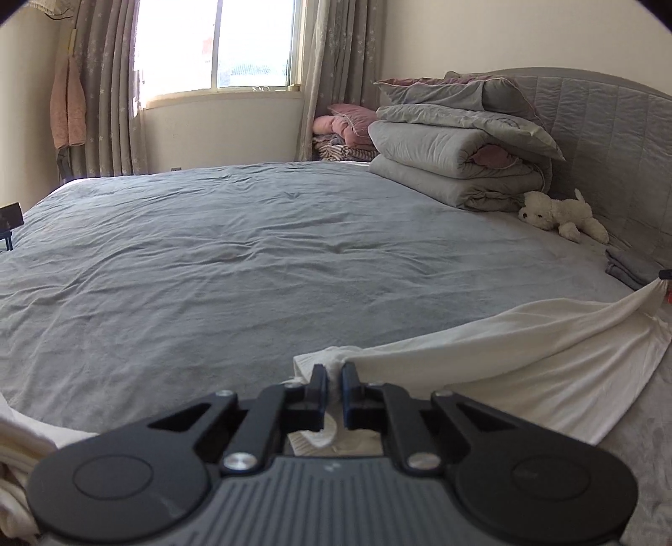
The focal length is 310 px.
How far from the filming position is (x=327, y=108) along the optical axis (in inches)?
84.72

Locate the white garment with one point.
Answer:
(524, 357)

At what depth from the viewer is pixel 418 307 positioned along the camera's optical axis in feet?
1.20

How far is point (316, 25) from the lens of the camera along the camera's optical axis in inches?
70.03

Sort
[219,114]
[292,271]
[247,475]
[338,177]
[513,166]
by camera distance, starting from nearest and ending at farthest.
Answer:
[247,475] < [292,271] < [513,166] < [338,177] < [219,114]

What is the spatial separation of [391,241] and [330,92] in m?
2.15

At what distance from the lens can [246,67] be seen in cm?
201.3

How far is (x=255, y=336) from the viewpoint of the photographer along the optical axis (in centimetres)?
30.5

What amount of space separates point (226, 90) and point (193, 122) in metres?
0.36

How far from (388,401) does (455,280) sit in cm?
39.5

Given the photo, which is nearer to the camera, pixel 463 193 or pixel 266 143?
pixel 463 193

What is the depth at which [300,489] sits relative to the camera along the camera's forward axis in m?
0.05

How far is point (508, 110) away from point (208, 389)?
3.711 ft

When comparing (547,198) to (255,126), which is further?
(255,126)

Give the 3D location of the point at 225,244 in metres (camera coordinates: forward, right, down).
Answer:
(0.505, -0.178, -0.087)

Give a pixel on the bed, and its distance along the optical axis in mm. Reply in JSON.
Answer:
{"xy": [251, 261], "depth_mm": 450}

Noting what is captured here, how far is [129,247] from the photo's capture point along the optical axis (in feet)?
1.54

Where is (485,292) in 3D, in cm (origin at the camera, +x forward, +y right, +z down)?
(41.8, 22.4, -0.4)

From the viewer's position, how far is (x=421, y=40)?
163.7cm
